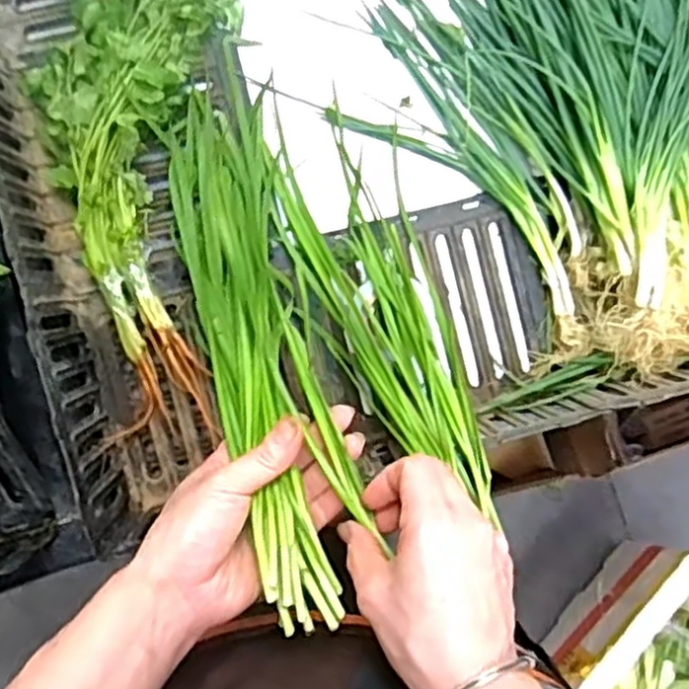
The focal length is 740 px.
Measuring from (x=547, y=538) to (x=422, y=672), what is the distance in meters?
1.06

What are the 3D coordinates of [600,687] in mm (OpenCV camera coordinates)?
(350, 467, 1014)

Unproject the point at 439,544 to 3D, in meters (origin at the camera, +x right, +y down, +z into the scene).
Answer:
(0.047, 0.098, 0.364)

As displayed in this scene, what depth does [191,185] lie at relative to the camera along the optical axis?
22.53 inches

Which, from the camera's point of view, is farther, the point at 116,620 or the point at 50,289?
the point at 50,289

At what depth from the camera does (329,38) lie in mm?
593

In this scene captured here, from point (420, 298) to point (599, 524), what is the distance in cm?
93.3

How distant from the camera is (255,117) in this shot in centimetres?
58.8

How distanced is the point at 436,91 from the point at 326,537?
1.204ft

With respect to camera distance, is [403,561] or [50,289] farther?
[50,289]

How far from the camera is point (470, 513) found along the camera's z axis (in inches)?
15.08

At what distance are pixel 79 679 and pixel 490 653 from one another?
0.20 metres

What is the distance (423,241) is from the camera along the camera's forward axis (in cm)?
59.9

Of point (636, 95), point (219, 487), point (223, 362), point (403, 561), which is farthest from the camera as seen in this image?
point (636, 95)

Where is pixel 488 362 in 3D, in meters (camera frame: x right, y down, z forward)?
(0.120, 0.015, 0.612)

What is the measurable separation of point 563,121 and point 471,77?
0.09m

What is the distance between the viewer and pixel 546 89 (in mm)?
580

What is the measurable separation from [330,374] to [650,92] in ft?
1.09

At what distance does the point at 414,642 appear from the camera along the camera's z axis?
35.4cm

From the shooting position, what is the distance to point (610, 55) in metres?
0.55

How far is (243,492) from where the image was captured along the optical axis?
1.348ft

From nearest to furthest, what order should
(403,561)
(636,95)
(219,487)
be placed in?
(403,561)
(219,487)
(636,95)

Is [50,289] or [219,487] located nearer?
[219,487]
